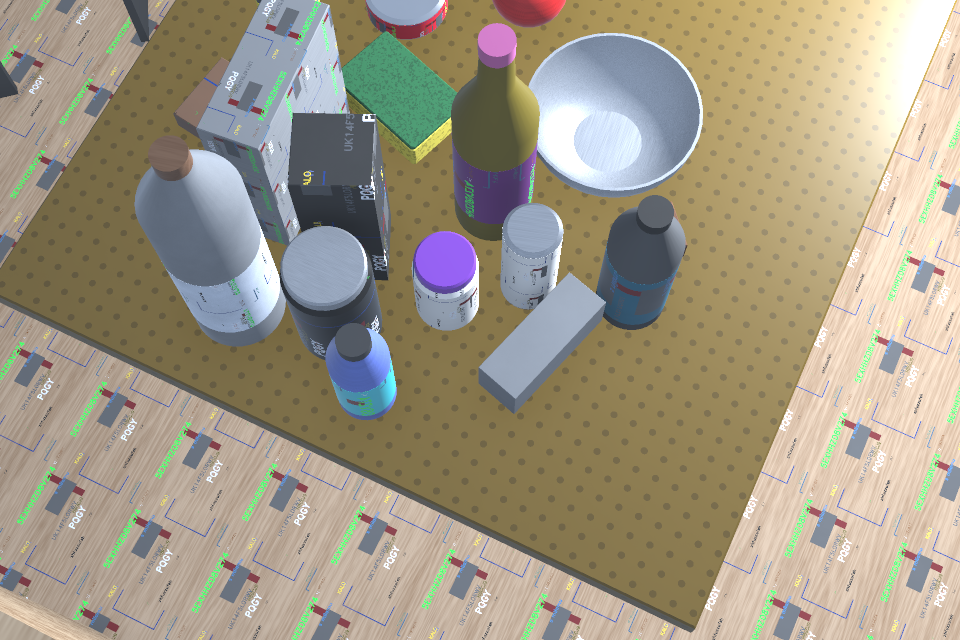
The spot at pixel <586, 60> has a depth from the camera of 1.32 m.
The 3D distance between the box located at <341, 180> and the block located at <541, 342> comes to 0.25 m.
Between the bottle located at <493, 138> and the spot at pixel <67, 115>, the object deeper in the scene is the spot at pixel <67, 115>.
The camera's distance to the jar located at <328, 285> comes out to 1.11 m.
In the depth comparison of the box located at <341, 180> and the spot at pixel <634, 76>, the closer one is the box located at <341, 180>.
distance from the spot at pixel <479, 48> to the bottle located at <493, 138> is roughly 0.10 m
